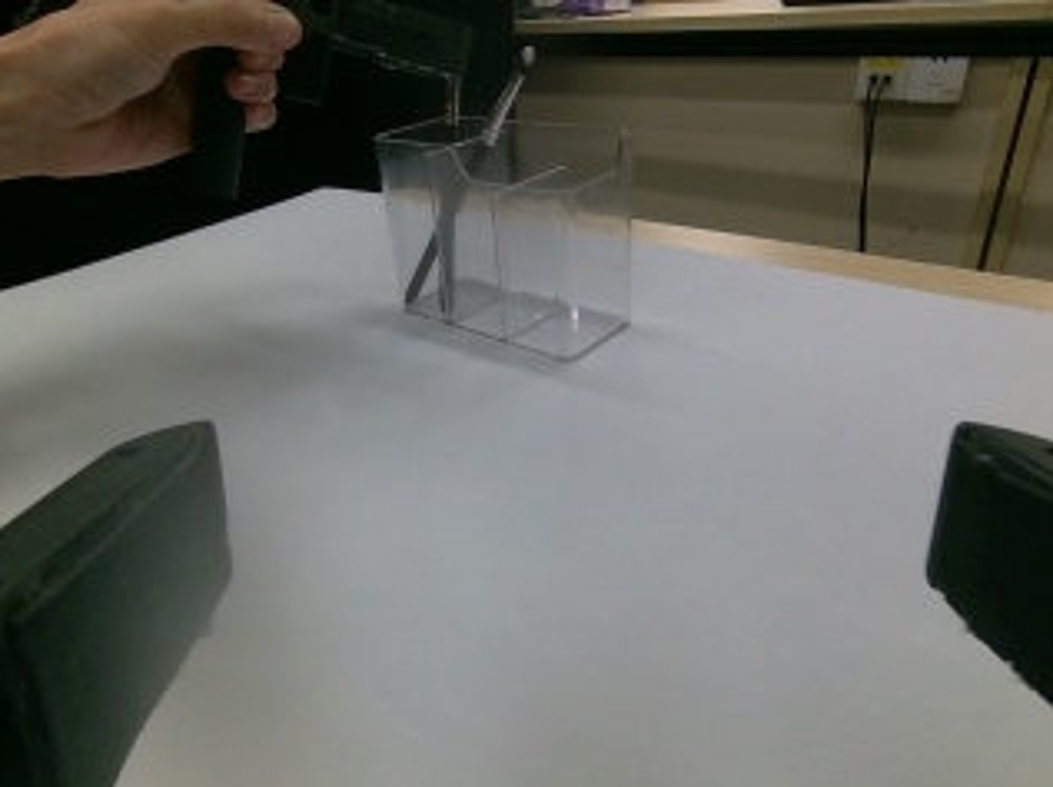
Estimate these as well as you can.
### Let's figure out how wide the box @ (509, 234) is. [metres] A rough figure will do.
0.13 metres

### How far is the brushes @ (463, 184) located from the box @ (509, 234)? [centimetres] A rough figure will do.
3 centimetres

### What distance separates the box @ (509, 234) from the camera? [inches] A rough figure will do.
13 inches

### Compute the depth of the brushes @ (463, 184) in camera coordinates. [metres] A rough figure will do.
0.35 metres

